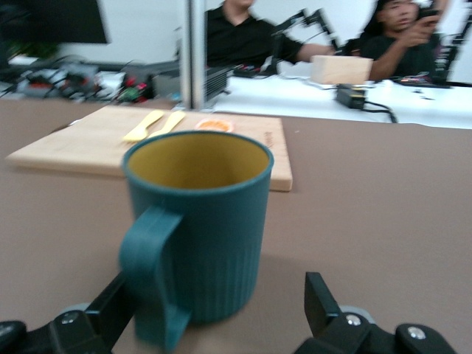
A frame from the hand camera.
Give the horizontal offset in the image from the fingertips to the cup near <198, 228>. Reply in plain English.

The left/right displacement of the cup near <198, 228> relative to the tool tip is 0.8 centimeters left.

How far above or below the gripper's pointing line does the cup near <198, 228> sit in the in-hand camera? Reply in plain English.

The vertical component of the cup near <198, 228>'s offset from the gripper axis, in the wrist image, is 4.3 centimeters up.

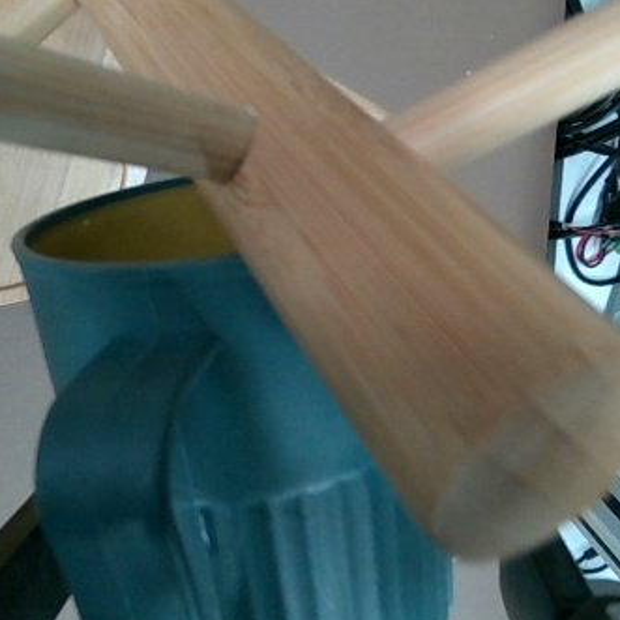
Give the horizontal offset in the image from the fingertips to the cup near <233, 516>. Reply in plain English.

The left/right displacement of the cup near <233, 516> relative to the tool tip is 0.4 centimeters left.

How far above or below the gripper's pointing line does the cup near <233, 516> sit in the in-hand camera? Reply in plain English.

The vertical component of the cup near <233, 516>'s offset from the gripper axis, in the wrist image, is 2.9 centimeters up.

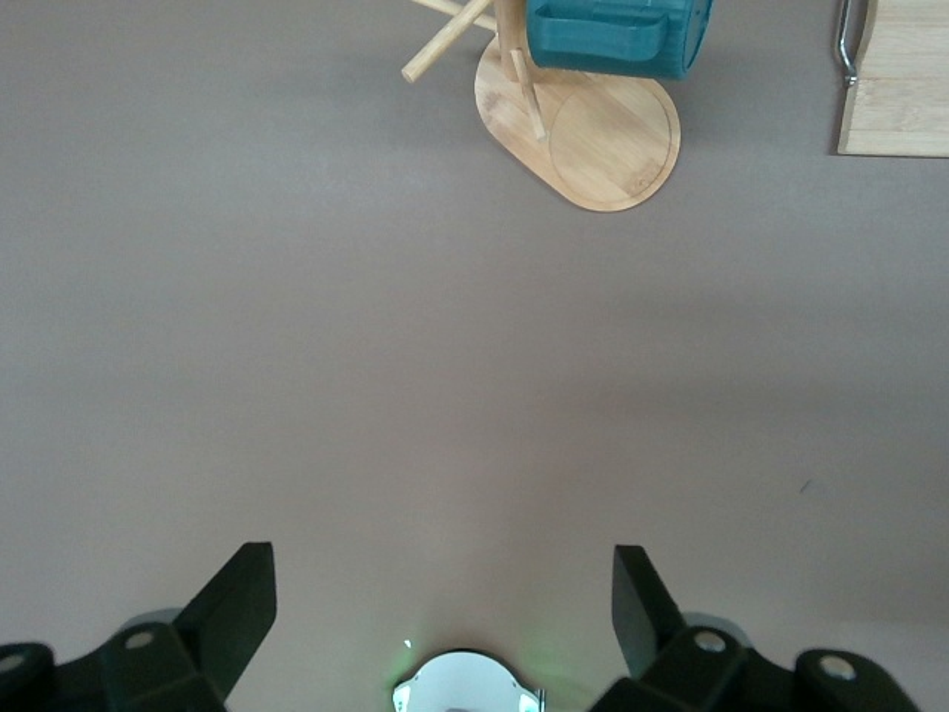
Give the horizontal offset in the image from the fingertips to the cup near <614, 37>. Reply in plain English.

The left/right displacement of the cup near <614, 37> relative to the tool tip is 8.5 centimeters right.

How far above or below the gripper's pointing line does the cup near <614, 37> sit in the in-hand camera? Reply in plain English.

The vertical component of the cup near <614, 37>'s offset from the gripper axis, in the wrist image, is 22.9 centimeters up.

